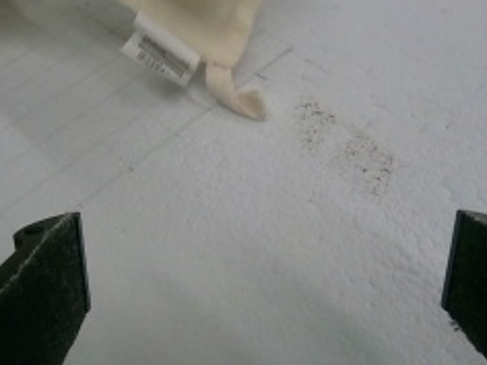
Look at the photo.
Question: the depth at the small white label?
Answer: 18.1 cm

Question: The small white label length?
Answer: 2.8 cm

